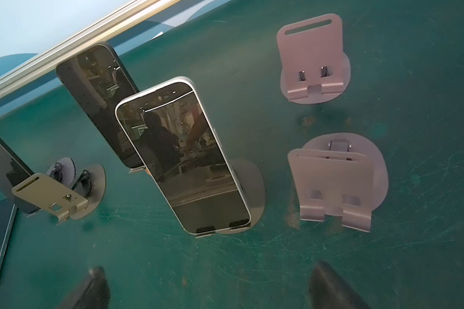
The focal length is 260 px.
Relative to the gripper's fingertips, which is closer, the dark phone at (91, 74) or the white-edged phone at (161, 117)? Format: JSON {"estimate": "white-edged phone"}
Locate the round stand at (316, 98) first; is the dark phone at (91, 74) on its left or right side in the image? Format: JSON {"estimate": "left"}
If the goal is clearance from the grey stand at (339, 169), is the correct sideways move for the gripper right or left? Format: JSON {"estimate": "left"}
With the round stand at (316, 98) as the destination, does the grey stand at (339, 169) travel closer to the camera or farther from the camera? Format: JSON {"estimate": "farther"}
